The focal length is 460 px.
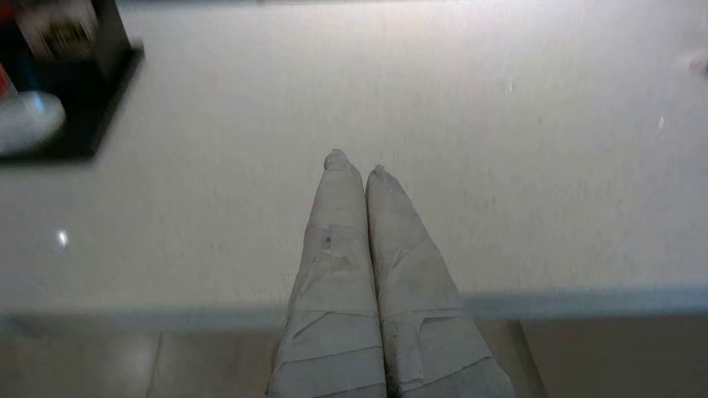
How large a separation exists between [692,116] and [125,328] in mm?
568

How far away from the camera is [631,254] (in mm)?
357

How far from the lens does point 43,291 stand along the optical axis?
0.328 m

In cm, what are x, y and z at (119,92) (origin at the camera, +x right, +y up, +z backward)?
(-27.0, 12.3, -51.1)

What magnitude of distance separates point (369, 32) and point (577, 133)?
0.313 m

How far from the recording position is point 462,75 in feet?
1.812

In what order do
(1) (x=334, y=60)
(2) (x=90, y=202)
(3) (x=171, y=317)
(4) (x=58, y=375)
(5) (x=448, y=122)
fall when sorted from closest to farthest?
(3) (x=171, y=317) < (2) (x=90, y=202) < (5) (x=448, y=122) < (1) (x=334, y=60) < (4) (x=58, y=375)

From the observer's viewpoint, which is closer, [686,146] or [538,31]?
[686,146]

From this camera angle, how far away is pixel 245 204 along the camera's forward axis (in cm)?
39.9

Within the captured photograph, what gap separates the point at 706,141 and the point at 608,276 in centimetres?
21.6

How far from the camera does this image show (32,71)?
1.605 ft

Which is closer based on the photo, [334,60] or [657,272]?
[657,272]

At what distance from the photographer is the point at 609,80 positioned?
538 mm

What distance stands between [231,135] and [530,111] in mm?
315

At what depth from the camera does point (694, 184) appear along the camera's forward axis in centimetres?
41.2

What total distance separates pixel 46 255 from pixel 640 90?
2.004 ft

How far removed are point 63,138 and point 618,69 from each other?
2.060 ft

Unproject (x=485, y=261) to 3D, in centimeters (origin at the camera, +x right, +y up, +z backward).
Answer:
(9.9, -4.8, -35.1)

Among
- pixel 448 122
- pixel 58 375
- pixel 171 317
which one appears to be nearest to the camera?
pixel 171 317

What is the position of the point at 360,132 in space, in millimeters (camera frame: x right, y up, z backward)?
(6, 68, -473)

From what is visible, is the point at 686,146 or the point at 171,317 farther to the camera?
the point at 686,146

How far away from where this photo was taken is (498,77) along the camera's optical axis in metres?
0.547

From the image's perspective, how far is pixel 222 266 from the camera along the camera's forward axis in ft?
1.145
